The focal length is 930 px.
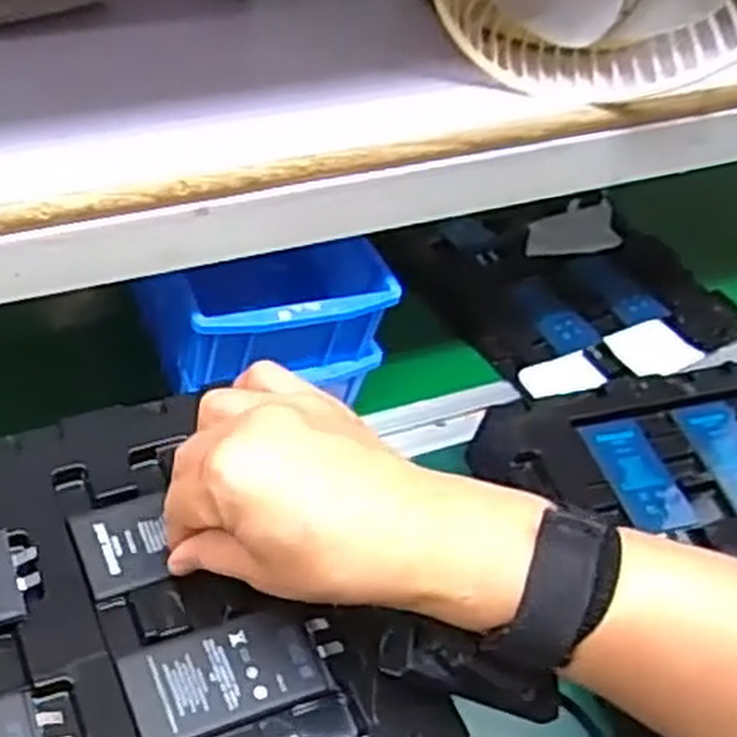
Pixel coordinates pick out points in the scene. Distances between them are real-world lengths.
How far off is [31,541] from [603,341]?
1.631ft

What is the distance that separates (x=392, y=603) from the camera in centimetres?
33.5

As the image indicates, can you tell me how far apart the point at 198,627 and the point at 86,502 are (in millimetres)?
80

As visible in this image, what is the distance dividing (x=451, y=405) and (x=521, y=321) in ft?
0.300

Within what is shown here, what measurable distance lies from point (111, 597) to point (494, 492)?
17.2 centimetres

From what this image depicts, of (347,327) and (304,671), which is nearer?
(304,671)

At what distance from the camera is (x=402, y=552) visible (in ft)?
1.070

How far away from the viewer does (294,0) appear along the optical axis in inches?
22.44

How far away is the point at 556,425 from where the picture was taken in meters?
0.632

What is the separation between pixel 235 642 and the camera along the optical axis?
0.384 m

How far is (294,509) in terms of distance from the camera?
0.327m

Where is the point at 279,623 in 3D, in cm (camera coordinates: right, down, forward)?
(-3.9, 11.2, 39.4)

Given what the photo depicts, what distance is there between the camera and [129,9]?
21.23 inches

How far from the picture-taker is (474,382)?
0.726 meters

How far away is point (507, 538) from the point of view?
1.080 feet

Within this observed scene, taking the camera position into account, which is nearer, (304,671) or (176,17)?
(304,671)

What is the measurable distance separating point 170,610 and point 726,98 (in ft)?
1.419

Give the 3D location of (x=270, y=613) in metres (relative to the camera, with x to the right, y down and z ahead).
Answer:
(-0.043, 0.108, 0.396)

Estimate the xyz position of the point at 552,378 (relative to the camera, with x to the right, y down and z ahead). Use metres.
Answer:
(0.128, 0.011, 0.714)

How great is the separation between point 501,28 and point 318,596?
0.354 m
